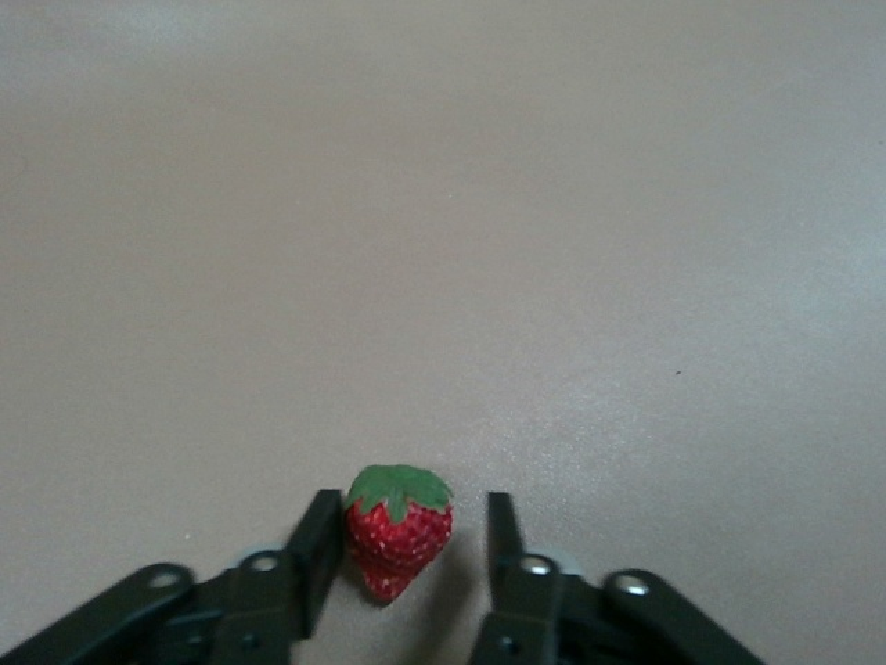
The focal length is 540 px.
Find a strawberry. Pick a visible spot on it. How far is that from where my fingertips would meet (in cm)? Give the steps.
Where the fingertips would meet: pixel (413, 541), depth ≈ 16.4 cm
Strawberry: pixel (398, 509), depth ≈ 14.2 cm
Ahead = object depth − fingertip depth = 14.2 − 16.4 = -2.2 cm
Right of the fingertips ≈ -0.3 cm
Down from the fingertips ≈ -1.7 cm
Total distance = √(ahead² + right² + down²) = √((-2.2)² + (-0.3)² + (-1.7)²) = 2.8 cm
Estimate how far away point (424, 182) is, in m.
0.24
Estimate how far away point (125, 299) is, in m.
0.19
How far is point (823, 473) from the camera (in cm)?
20.5
